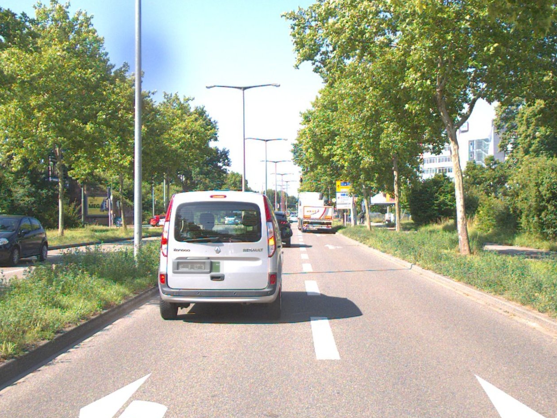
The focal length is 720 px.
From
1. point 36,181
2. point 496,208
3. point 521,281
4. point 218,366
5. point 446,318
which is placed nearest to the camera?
point 218,366

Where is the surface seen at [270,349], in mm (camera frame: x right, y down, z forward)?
(-89, 1502, 8084)

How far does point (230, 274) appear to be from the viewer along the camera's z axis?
931 centimetres

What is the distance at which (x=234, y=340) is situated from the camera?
8.85m

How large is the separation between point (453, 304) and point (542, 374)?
5529mm

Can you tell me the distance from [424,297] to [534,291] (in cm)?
212

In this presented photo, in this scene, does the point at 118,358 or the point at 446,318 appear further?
the point at 446,318

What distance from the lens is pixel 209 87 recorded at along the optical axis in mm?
51134

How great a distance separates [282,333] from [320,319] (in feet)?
4.33

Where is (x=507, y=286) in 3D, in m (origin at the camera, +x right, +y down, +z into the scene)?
(4.15, 1.34, 13.10)

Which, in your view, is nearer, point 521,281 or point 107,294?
point 107,294

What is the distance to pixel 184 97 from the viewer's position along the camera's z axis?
237 ft

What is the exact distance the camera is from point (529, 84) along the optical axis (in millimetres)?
21754

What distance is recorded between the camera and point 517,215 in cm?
4114

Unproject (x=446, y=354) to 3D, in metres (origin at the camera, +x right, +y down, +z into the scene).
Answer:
(1.81, 1.49, 7.72)

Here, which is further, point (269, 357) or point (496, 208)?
point (496, 208)

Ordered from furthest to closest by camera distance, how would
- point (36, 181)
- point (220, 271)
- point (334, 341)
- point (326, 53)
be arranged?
point (36, 181), point (326, 53), point (220, 271), point (334, 341)

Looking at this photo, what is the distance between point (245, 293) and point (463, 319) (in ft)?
10.9

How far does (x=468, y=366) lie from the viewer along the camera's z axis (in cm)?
715

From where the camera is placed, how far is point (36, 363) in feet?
23.6

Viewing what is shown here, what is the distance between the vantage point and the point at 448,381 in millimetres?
6621

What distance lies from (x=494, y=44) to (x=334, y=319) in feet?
36.9

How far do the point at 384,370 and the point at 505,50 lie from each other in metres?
14.1
